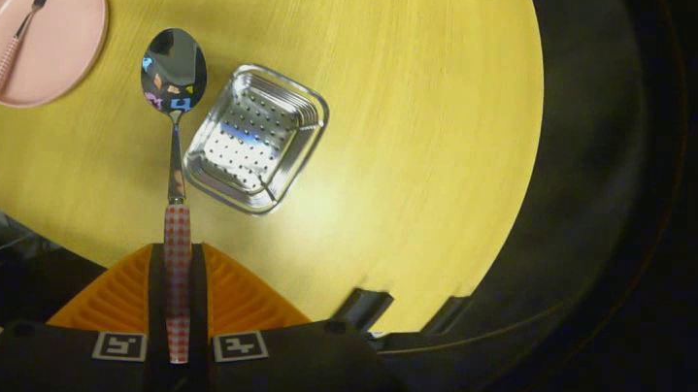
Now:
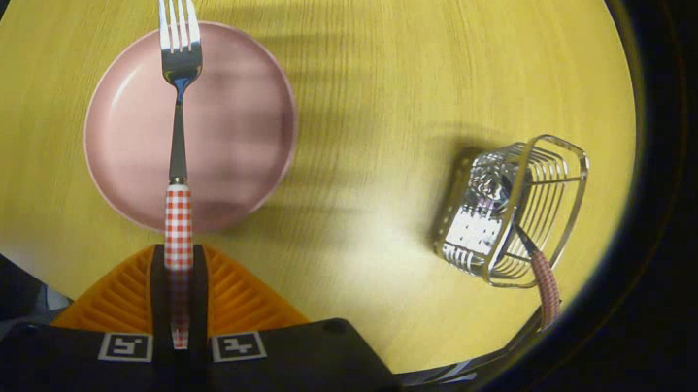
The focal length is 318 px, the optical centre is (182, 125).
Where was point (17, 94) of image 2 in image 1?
out of view
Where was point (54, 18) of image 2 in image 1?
out of view
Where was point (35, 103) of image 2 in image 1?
out of view
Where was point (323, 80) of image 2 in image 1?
[137, 14]
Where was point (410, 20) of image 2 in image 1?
out of view
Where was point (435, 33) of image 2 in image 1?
out of view
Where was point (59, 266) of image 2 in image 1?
out of view
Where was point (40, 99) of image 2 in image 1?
out of view
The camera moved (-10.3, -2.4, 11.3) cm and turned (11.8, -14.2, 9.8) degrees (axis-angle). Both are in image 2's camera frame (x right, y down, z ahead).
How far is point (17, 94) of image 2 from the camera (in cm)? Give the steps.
Same point in image 1: out of view, so can't triangulate
Estimated depth ≈ 43.1 cm
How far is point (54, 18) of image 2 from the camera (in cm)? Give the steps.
Same point in image 1: out of view, so can't triangulate
Estimated depth ≈ 44.4 cm
